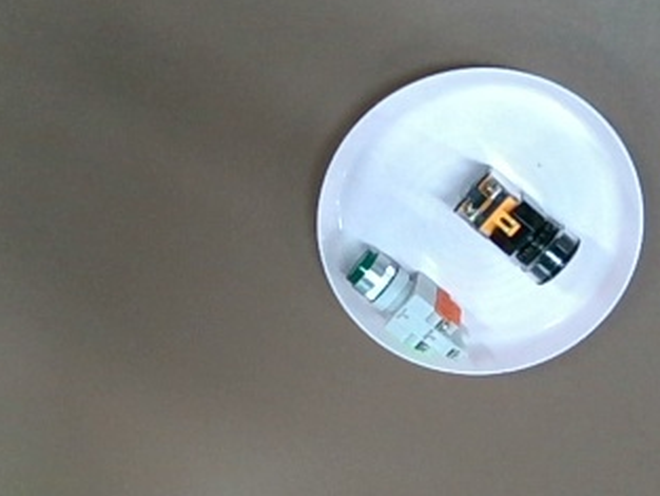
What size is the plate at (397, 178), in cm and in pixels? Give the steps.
Actual size ~ 18.6 cm
Edges: (317, 221), (642, 221)
Size in the image = 642 - 317 = 325 px
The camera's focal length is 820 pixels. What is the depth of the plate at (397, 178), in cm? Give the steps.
Depth = focal length * actual size / size in the image = 820 * 18.6 / 325 = 46.9 cm
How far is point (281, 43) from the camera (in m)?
0.464
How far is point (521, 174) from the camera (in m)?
0.468
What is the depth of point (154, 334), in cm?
54.0
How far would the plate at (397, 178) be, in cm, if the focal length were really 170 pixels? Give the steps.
Depth = focal length * actual size / size in the image = 170 * 18.6 / 325 = 9.7 cm
